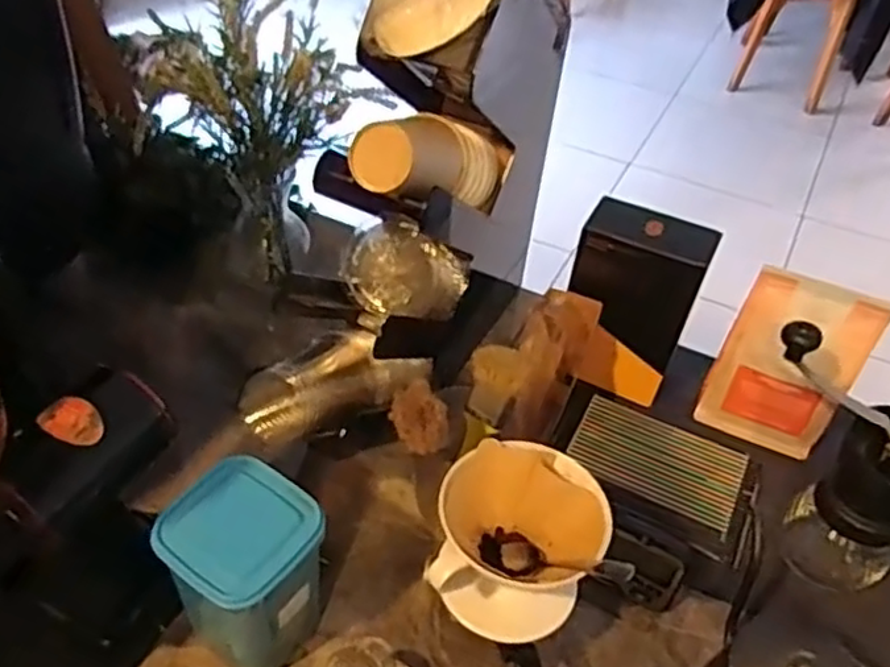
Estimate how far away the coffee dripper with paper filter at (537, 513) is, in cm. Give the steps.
Edge pixels: (515, 439), (515, 645)
Physical size ≈ 14.9 cm
Size in the image = 645 − 439 = 206 px
Focal length ≈ 790 px
Depth = focal length × physical size / size in the image = 790 × 14.9 / 206 = 57.1 cm
